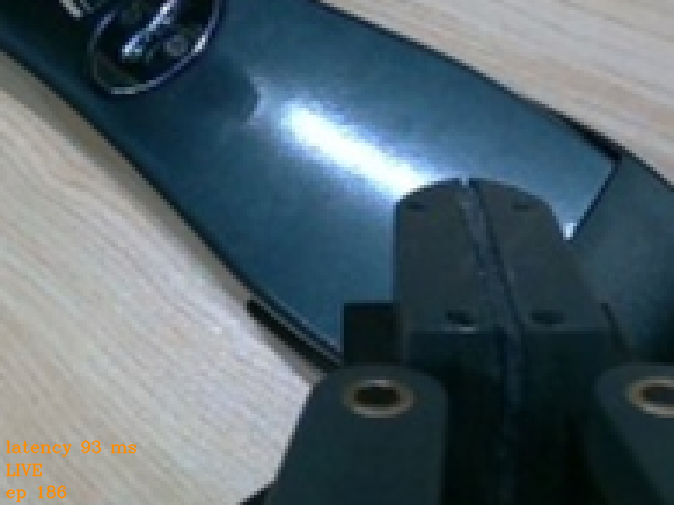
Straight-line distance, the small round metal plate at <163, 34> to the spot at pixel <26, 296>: 5 cm.
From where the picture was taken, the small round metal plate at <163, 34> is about 15 cm away.
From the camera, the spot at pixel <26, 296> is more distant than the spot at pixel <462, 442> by 8 cm.
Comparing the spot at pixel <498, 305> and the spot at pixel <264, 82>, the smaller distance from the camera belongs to the spot at pixel <498, 305>.
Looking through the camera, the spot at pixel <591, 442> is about 7 cm away.
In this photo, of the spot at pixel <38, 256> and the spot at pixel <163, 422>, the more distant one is the spot at pixel <38, 256>.
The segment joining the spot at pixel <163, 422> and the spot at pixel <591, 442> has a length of 8 cm.
